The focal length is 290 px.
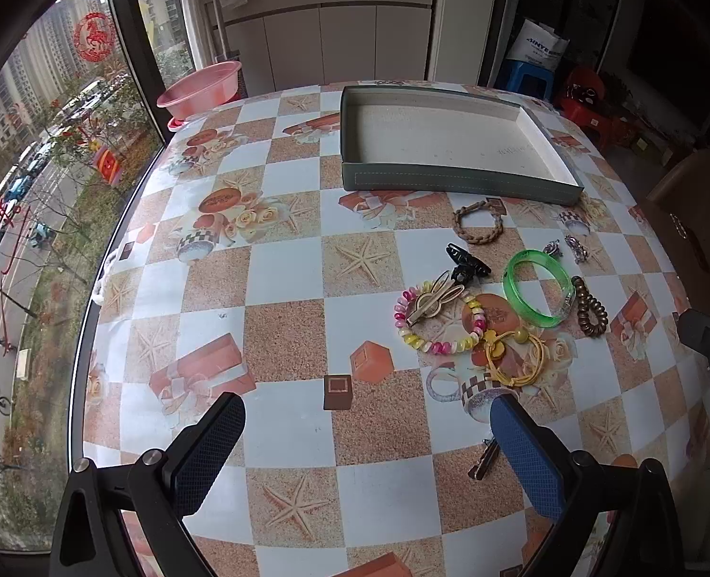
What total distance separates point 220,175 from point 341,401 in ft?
0.987

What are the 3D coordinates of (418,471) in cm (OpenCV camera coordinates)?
(4.2, 12.3, 16.7)

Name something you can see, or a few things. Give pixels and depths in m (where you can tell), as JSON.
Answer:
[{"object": "pink-yellow bead bracelet", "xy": [437, 320]}, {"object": "yellow hair tie", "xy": [513, 356]}, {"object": "brown braided bracelet", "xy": [478, 220]}, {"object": "pink basin", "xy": [199, 87]}, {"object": "table", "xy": [287, 289], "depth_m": 0.238}, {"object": "brown coil hair tie", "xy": [590, 313]}]

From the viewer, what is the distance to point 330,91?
410 mm

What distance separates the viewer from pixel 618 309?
21.9cm

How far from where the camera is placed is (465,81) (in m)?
1.262

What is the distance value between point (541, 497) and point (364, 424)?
0.469 ft

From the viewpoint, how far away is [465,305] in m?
0.228

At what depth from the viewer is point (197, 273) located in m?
0.250

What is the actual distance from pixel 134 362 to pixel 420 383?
25.1cm

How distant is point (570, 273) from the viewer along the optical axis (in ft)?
0.793

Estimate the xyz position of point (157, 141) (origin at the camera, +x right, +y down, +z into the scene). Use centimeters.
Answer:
(-95.2, -73.0, 104.9)

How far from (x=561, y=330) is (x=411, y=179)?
0.666 feet

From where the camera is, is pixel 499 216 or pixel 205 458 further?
pixel 499 216

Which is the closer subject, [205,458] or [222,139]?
[205,458]

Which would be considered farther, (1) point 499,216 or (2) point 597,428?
(1) point 499,216

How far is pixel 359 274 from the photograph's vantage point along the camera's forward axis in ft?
0.799

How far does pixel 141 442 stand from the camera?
173mm
